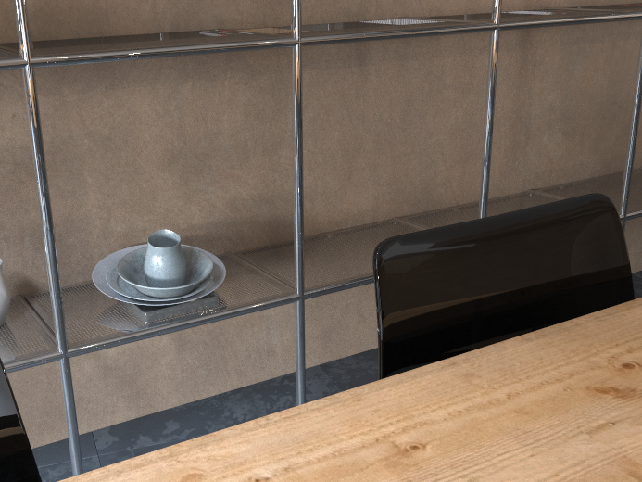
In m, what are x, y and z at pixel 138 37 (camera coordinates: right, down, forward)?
(-0.40, -0.45, 1.81)

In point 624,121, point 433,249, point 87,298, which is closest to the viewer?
point 433,249

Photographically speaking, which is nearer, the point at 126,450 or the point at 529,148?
the point at 126,450

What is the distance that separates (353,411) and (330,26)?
1.45 m

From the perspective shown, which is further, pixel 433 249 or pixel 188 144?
pixel 188 144

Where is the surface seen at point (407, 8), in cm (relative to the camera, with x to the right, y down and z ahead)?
(24, -64, 233)

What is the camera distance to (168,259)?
179cm

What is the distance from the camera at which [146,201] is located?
204cm

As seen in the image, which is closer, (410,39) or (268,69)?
(268,69)

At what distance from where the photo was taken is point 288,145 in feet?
7.30

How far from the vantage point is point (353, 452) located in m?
0.74

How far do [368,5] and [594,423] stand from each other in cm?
168

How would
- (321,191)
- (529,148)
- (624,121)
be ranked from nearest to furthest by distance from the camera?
1. (321,191)
2. (529,148)
3. (624,121)

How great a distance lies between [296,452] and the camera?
2.41ft

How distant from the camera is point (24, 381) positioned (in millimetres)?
1975

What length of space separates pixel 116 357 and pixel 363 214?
83cm

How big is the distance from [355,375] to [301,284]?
62 centimetres

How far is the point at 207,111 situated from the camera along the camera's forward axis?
2.07 metres

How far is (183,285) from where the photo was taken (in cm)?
187

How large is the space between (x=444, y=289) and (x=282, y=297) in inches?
34.5

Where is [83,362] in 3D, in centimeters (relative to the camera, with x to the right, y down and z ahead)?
(-60, 31, 205)

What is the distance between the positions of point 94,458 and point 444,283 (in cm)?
128

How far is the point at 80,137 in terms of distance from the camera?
1900 millimetres
